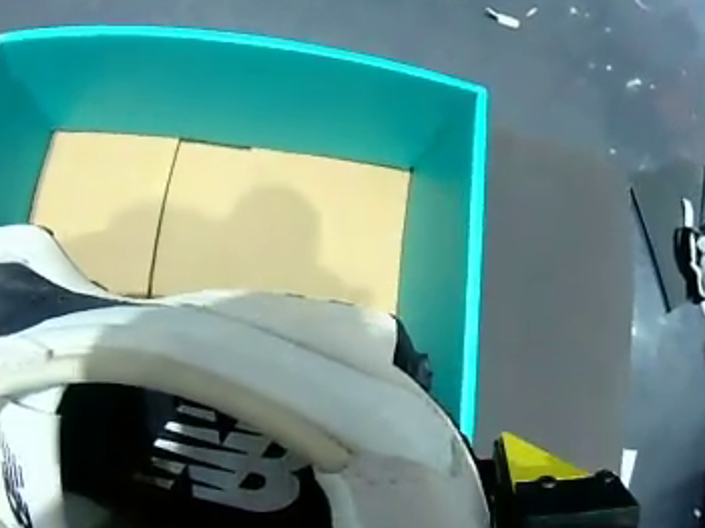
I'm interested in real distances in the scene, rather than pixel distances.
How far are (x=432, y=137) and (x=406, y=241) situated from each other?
0.293 ft

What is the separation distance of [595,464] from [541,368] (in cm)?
13.8

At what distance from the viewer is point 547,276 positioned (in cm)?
39.2

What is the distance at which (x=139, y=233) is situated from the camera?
32.6 centimetres

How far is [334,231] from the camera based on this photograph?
1.168 feet

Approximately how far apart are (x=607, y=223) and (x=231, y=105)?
40.5 centimetres

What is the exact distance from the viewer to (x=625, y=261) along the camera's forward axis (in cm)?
41.5

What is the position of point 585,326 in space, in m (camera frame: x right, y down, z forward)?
(0.240, 0.065, 0.391)

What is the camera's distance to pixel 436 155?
0.309m

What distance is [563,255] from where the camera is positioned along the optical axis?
39.9 centimetres

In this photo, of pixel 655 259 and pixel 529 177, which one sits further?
pixel 655 259

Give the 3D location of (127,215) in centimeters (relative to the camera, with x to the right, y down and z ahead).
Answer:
(-19.5, -4.2, 32.6)

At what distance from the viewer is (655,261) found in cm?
128.6

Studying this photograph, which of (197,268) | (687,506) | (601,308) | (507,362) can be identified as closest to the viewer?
(197,268)

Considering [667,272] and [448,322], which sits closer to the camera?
[448,322]

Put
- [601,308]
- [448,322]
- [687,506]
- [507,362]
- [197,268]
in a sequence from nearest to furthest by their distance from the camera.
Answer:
1. [448,322]
2. [197,268]
3. [507,362]
4. [601,308]
5. [687,506]

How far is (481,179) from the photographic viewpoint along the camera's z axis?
238 mm

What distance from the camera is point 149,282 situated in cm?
32.4

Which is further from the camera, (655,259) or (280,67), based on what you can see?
(655,259)

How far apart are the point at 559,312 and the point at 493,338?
0.269 feet

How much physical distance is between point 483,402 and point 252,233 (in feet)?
0.818

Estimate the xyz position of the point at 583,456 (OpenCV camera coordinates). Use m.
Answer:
(0.233, 0.205, 0.365)

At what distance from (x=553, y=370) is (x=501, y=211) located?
0.167 metres
